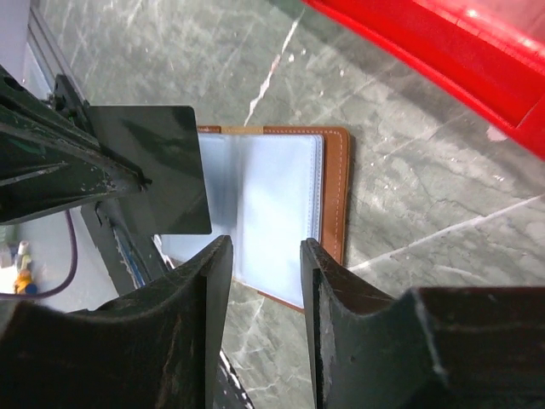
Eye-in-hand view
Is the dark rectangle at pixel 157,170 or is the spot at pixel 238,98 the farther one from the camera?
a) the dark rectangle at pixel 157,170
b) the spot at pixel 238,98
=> b) the spot at pixel 238,98
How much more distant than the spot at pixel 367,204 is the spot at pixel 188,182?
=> 3 centimetres.
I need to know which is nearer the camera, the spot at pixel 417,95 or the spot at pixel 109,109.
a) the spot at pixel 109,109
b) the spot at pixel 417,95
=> b) the spot at pixel 417,95
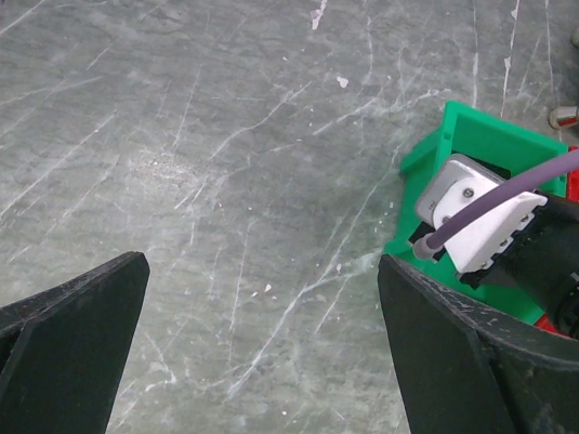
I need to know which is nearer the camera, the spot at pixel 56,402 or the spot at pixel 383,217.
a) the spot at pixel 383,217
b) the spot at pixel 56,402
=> b) the spot at pixel 56,402
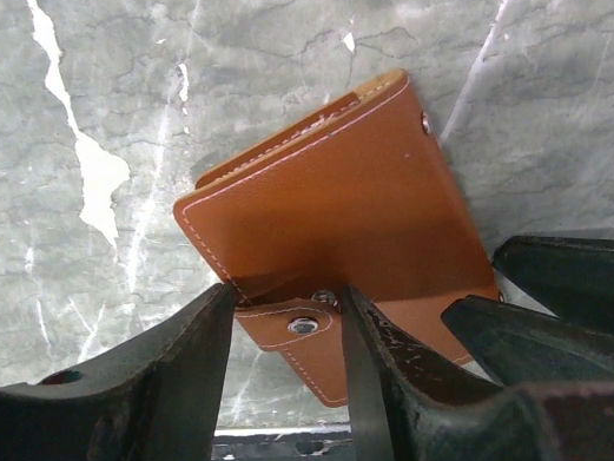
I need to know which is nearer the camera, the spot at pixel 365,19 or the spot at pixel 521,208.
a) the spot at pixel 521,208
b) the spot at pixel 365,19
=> b) the spot at pixel 365,19
